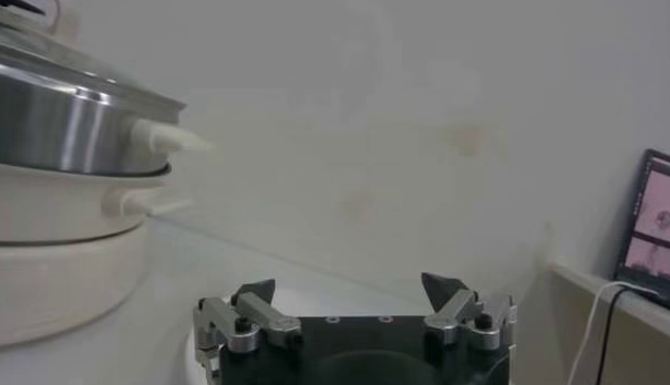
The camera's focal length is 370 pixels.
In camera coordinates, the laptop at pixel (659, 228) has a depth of 679 mm.
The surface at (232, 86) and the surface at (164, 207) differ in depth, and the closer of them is the surface at (164, 207).
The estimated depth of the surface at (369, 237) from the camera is 687 mm.
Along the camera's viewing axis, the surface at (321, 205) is 677 mm out.
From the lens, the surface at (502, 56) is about 661 mm away.
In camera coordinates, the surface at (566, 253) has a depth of 704 mm.
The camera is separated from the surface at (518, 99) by 670 mm.
